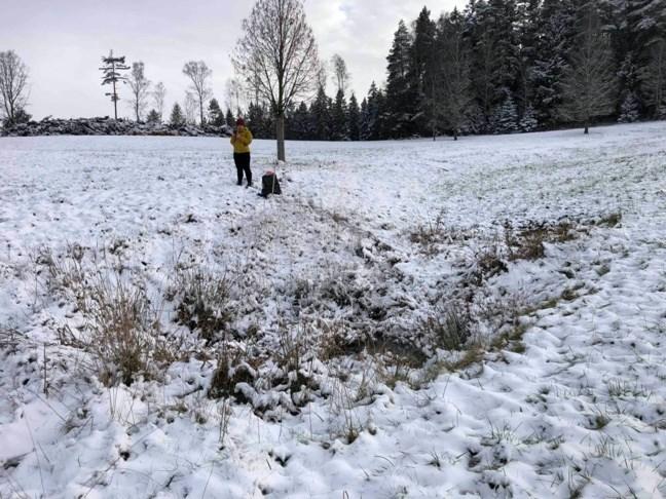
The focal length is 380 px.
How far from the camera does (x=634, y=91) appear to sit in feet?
127

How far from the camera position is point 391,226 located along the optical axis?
10.9 m

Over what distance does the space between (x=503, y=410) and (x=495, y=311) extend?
8.98ft

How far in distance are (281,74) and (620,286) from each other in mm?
14485

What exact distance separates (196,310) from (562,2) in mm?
53283

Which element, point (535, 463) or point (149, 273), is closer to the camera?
point (535, 463)

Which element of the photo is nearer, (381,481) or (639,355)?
(381,481)

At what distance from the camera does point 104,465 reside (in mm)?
2982

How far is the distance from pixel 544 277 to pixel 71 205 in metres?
10.4

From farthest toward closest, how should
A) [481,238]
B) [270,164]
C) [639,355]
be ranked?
[270,164]
[481,238]
[639,355]

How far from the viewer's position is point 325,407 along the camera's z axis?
156 inches

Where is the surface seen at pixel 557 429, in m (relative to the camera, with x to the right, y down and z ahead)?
(1.82, 1.46, 3.08)

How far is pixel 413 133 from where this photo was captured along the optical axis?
1799 inches

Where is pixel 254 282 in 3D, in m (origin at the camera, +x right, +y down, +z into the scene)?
(-1.55, 0.66, 7.50)

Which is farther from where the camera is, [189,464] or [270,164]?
[270,164]

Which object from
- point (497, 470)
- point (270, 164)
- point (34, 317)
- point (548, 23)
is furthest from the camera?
point (548, 23)

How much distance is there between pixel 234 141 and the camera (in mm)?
11391

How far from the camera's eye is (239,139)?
37.1ft

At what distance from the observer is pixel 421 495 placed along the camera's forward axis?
265 cm

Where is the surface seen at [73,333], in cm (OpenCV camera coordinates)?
(-352, 114, 516)

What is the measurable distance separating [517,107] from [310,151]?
28.9 m

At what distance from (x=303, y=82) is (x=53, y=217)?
1155 centimetres

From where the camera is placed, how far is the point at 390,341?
611 cm
